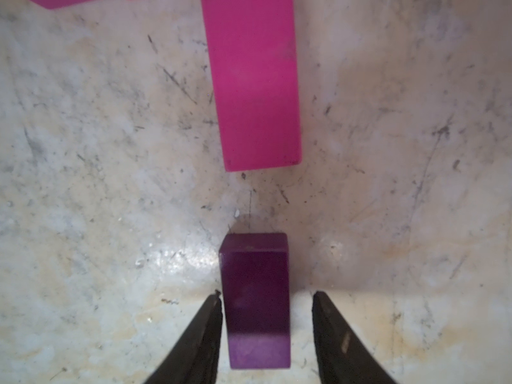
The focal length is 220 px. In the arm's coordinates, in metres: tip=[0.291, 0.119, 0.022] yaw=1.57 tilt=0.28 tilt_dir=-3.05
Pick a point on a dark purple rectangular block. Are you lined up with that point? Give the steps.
Dark purple rectangular block: pixel (254, 282)
Spot straight below the gripper: (264, 312)
Gap right in the image ≈ -0.004 m
Gap up in the image ≈ 0.016 m
Image right, in the arm's axes = (cos(yaw), sin(yaw)) = (cos(1.57), sin(1.57)) = (0.001, 1.000)
Image up, in the arm's axes = (-sin(yaw), cos(yaw)) = (-1.000, 0.001)
Move = gap right × image right + gap up × image up = -0.004 × (0.001, 1.000) + 0.016 × (-1.000, 0.001) = (-0.016, -0.004) m
Goal = tip + move = (0.291, 0.119) + (-0.016, -0.004) = (0.275, 0.115) m
Length of the move = √((-0.016)² + (-0.004)²) = 0.016 m
Lined up (within 0.02 m)? 0.016 < 0.02, so yes
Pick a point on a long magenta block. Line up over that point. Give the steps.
Long magenta block: pixel (254, 83)
Spot straight below the gripper: (264, 312)
Gap right in the image ≈ -0.004 m
Gap up in the image ≈ 0.087 m
Image right, in the arm's axes = (cos(yaw), sin(yaw)) = (cos(1.57), sin(1.57)) = (0.001, 1.000)
Image up, in the arm's axes = (-sin(yaw), cos(yaw)) = (-1.000, 0.001)
Move = gap right × image right + gap up × image up = -0.004 × (0.001, 1.000) + 0.087 × (-1.000, 0.001) = (-0.087, -0.004) m
Goal = tip + move = (0.291, 0.119) + (-0.087, -0.004) = (0.204, 0.115) m
Length of the move = √((-0.087)² + (-0.004)²) = 0.087 m
Already lined up (within 0.02 m)? 0.087 ≥ 0.02, so no
